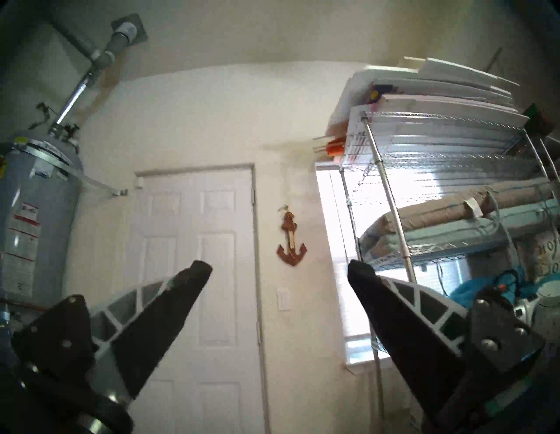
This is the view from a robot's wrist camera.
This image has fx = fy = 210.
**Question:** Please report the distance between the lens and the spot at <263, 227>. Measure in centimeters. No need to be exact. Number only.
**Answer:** 126

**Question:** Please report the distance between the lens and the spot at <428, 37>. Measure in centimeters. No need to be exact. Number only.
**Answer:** 147

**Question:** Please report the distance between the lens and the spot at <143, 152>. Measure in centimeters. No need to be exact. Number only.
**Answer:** 148

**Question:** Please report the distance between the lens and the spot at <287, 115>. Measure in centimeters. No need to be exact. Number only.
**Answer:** 156

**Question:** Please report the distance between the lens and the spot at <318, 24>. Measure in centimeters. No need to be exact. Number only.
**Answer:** 148

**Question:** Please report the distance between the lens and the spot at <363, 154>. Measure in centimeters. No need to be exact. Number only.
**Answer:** 120

